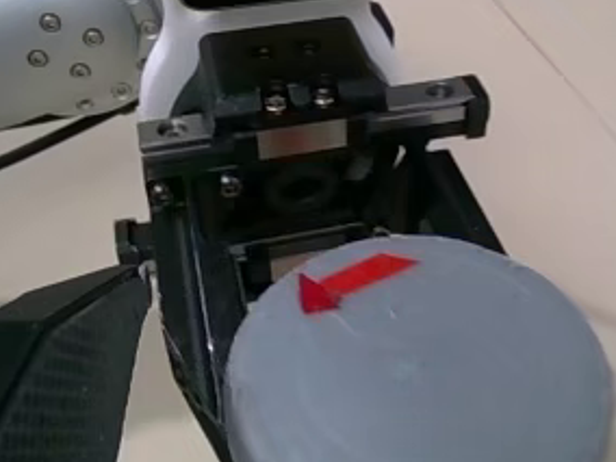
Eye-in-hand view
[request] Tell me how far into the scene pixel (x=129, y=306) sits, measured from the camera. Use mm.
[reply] 97 mm
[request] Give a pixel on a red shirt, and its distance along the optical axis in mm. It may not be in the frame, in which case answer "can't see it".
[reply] can't see it
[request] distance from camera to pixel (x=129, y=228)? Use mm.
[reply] 196 mm
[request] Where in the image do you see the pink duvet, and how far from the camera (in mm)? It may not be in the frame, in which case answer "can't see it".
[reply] can't see it
